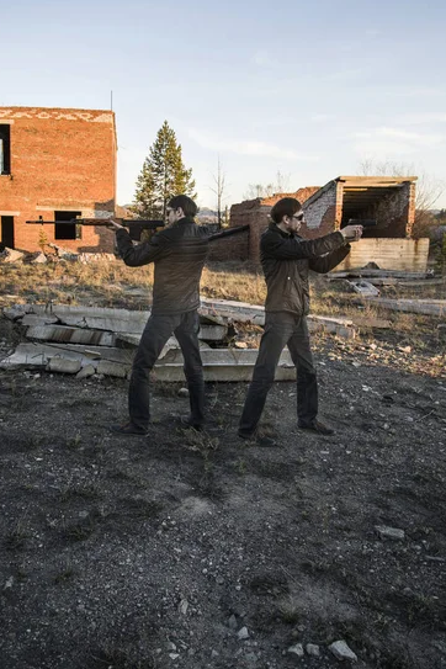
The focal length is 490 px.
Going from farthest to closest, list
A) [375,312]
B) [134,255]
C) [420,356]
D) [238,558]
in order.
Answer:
[375,312] > [420,356] > [134,255] > [238,558]

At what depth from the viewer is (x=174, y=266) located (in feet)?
13.0

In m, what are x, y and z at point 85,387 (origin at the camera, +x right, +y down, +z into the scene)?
(-1.48, 0.57, 5.28)

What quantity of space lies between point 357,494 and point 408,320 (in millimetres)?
6112

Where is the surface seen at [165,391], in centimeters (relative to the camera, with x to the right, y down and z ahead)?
(-61, 60, 522)

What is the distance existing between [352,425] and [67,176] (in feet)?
66.9

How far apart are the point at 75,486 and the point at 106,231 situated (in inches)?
804

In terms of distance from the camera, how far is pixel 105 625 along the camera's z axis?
2133 mm

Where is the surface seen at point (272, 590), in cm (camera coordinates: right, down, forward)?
(24, 124, 239)

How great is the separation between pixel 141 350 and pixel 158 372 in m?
1.44

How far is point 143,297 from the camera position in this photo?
10.1 metres

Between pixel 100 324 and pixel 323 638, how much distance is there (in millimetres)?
4964

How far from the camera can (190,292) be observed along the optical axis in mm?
4048

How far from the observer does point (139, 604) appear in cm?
227

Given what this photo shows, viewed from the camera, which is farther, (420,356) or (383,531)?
(420,356)

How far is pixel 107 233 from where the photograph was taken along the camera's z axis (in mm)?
22350

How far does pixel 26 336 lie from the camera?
252 inches

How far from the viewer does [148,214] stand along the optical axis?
38774mm

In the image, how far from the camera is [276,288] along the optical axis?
3.91 meters

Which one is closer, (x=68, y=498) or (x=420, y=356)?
(x=68, y=498)

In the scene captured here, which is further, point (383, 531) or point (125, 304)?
point (125, 304)

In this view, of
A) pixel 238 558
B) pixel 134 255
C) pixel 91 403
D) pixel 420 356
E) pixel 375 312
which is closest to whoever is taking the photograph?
pixel 238 558

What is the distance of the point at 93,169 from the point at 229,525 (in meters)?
21.4
